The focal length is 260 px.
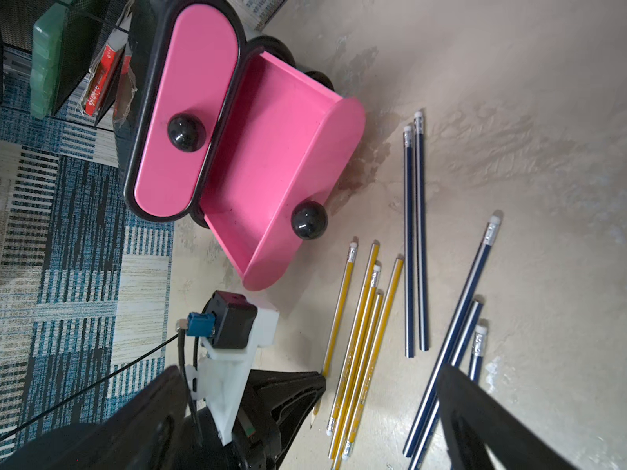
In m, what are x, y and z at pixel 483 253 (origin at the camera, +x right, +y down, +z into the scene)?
(0.124, 0.012, 0.194)

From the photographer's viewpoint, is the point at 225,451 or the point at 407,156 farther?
the point at 407,156

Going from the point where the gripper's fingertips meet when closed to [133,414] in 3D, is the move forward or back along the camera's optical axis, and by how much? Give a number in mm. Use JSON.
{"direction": "back", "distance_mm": 26}

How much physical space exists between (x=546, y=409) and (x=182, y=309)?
0.638m

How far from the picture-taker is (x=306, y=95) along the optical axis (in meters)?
0.251

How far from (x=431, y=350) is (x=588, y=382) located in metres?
0.089

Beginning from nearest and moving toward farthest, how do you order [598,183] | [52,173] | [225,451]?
[598,183], [225,451], [52,173]

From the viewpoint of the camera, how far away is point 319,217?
217 millimetres

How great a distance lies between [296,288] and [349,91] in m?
0.231

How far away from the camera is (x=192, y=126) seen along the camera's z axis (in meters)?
0.224

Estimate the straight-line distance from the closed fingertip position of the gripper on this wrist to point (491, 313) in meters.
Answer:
0.159

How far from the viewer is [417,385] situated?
8.77 inches

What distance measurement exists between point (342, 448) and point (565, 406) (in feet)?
0.628

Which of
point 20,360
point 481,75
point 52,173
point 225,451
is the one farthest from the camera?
point 52,173

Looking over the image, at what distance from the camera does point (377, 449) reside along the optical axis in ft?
0.794

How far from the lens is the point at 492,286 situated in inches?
7.55

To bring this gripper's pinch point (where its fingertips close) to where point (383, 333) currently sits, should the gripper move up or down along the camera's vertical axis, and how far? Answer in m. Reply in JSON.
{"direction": "down", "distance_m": 0.035}

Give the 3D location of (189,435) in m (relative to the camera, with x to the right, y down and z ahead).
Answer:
(-0.087, 0.131, 0.185)

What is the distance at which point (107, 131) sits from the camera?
2.104 feet

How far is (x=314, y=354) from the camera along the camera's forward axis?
30.7cm

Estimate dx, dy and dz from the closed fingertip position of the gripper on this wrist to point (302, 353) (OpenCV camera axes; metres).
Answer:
(-0.012, 0.084, 0.225)

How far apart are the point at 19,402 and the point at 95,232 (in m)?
0.353

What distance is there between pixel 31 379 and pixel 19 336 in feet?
0.296

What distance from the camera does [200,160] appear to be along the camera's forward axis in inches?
10.30

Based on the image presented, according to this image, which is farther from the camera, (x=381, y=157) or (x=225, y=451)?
(x=381, y=157)

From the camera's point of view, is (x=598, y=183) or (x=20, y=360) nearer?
(x=598, y=183)

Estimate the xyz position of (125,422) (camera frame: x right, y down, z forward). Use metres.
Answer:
(-0.048, 0.045, 0.068)
